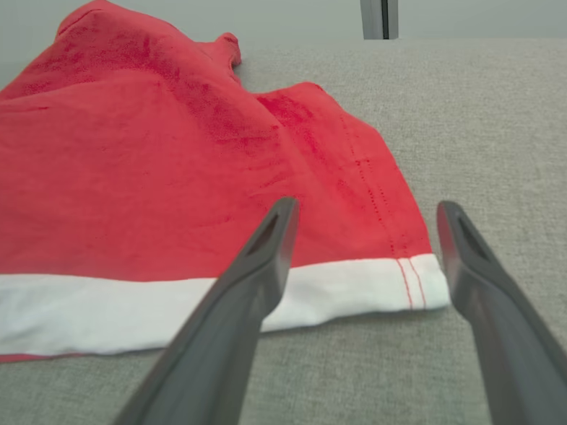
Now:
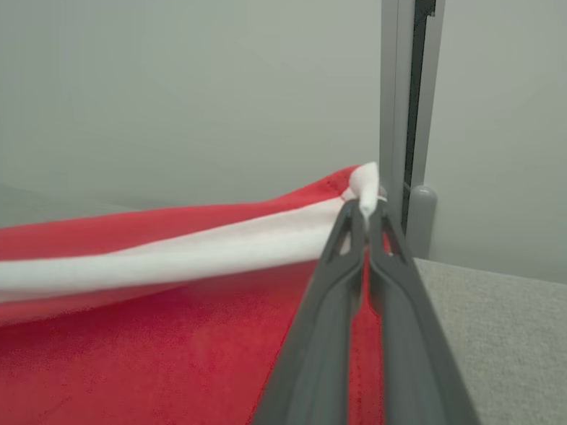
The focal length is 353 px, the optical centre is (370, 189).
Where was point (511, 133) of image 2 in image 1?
out of view
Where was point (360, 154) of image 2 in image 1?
[350, 8]
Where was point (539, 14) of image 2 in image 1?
out of view
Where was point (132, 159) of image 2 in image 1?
hidden
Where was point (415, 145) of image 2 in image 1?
out of view
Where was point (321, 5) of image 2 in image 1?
out of view
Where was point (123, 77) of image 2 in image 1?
out of view
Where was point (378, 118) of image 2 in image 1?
out of view
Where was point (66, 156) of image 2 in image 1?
hidden
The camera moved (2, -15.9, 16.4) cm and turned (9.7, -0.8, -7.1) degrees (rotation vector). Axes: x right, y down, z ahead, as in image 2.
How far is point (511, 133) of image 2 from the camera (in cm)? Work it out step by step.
Same point in image 1: out of view, so can't triangulate
Depth by eye ≈ 43.6 cm
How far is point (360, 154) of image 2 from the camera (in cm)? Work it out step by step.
Same point in image 1: (350, 8)
Lens distortion: small
With the camera's turn undone = (350, 8) rotated by (-9.7, 0.8, 7.1) degrees = (374, 77)
Parallax in y = 77 - 154 = -77 px
Pixels from centre = 77 - 189 = -112 px
Depth = (focal length · move down - pixels from centre · move ahead) / parallax = (353 · (-15.9) - (-112) · 16.4) / (-77) = (-5612.7 - (-1836.8)) / (-77) = -3775.9 / (-77) = 49.0 cm
